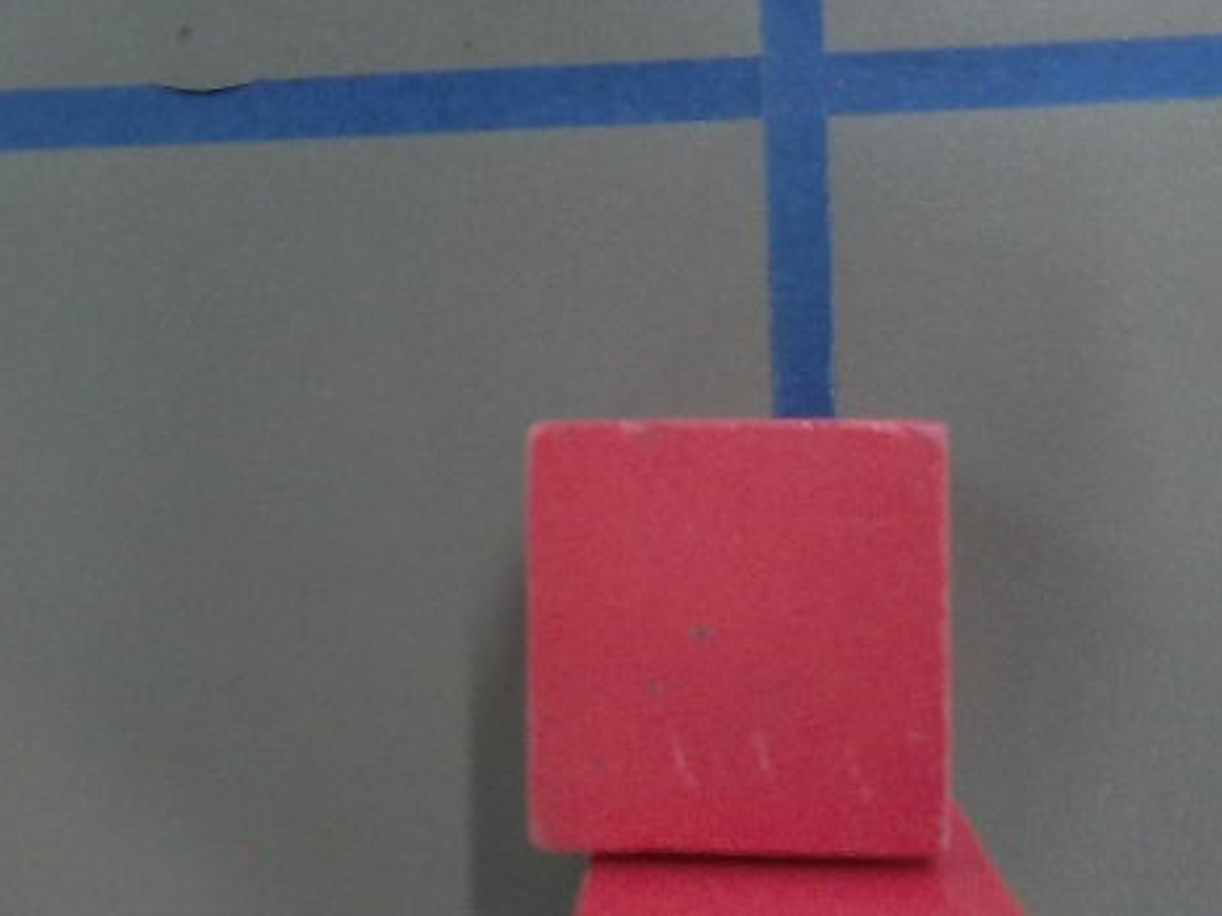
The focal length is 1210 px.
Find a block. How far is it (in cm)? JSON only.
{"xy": [736, 579], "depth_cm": 14.2}
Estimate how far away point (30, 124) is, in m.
0.201
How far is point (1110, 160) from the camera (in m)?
0.190
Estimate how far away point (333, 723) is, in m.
0.196
